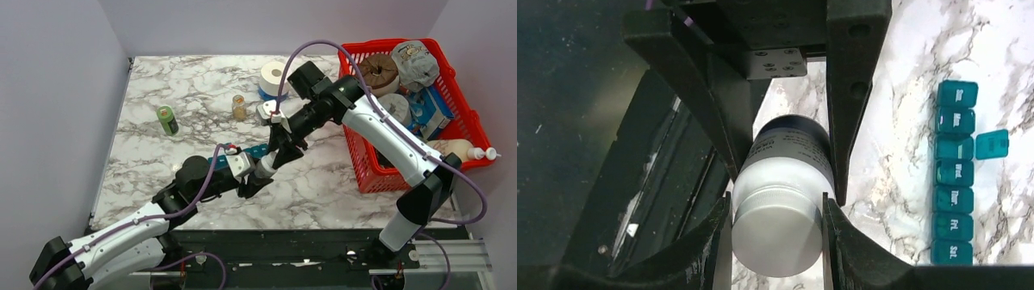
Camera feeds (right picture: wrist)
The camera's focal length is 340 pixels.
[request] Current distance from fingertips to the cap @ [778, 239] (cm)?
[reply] 1.6
